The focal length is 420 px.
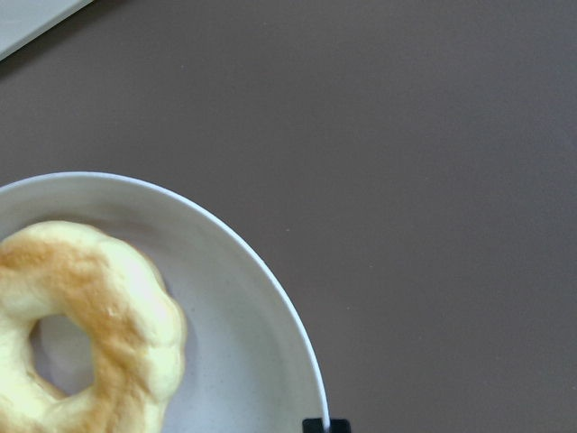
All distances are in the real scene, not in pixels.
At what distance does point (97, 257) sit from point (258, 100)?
16.6cm

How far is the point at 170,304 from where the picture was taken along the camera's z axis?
0.17 m

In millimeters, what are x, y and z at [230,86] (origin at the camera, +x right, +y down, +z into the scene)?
(-42, -91, 296)

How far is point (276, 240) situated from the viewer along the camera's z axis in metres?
0.28

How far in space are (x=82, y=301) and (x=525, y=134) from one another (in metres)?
0.24

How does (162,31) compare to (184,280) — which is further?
(162,31)

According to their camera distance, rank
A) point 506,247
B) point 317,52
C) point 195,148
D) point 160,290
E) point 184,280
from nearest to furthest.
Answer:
1. point 160,290
2. point 184,280
3. point 506,247
4. point 317,52
5. point 195,148

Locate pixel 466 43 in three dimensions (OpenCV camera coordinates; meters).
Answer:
(0.106, -0.103, 0.250)

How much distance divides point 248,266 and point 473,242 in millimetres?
136

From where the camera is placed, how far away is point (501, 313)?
0.24 meters

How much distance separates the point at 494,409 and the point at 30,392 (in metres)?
0.24

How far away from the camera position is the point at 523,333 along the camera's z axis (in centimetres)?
23.8

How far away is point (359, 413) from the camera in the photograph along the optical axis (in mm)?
264

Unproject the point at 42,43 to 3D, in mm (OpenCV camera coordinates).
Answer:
(-206, -143, 346)

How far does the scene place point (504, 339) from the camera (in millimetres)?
241

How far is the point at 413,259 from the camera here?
25.7cm

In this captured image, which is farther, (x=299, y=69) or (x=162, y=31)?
(x=162, y=31)

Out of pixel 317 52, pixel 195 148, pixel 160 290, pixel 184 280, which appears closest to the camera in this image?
pixel 160 290

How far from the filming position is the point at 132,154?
1.044ft

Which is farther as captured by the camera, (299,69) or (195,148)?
(195,148)

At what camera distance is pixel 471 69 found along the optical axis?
0.25 meters

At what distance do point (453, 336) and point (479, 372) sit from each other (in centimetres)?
2.4

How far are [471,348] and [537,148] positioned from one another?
0.12 m
